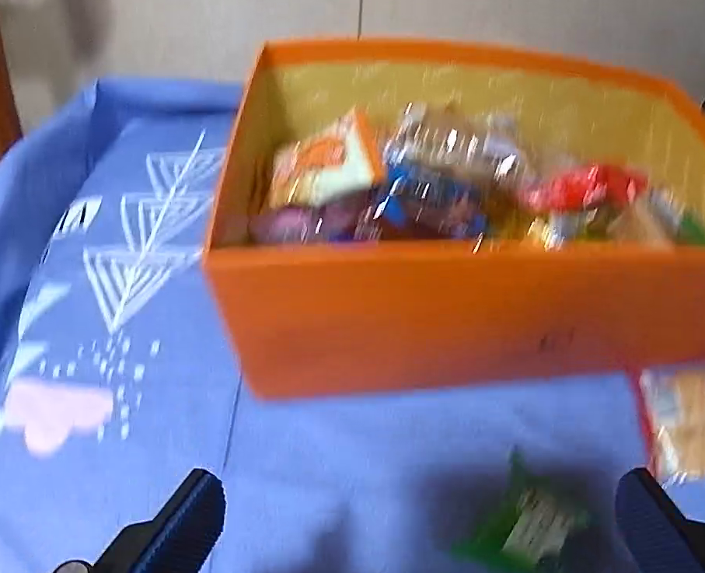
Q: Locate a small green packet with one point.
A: 524,525
